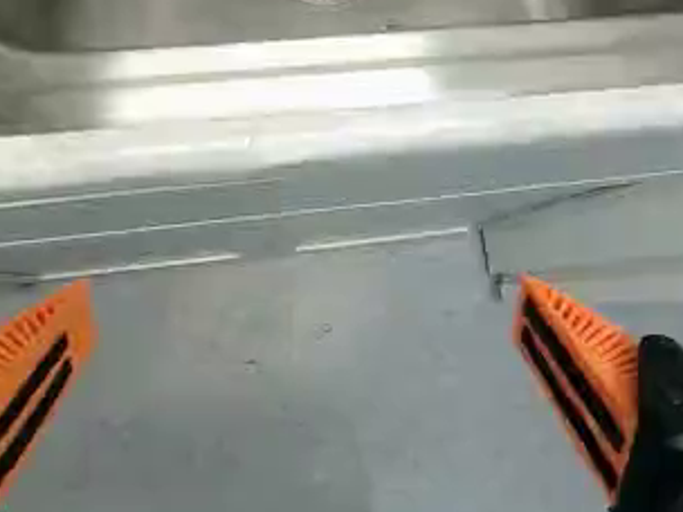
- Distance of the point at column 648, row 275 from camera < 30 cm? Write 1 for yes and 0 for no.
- 0
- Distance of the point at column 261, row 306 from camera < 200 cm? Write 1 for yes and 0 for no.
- 1
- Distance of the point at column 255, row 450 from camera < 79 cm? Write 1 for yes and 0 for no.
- 0
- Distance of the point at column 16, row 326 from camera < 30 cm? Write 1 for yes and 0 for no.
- 1
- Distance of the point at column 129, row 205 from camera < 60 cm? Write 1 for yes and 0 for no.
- 1
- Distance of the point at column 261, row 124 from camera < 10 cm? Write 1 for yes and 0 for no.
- 0
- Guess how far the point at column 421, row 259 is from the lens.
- 116.6 cm
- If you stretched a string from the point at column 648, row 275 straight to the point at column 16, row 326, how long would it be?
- 77.0 cm
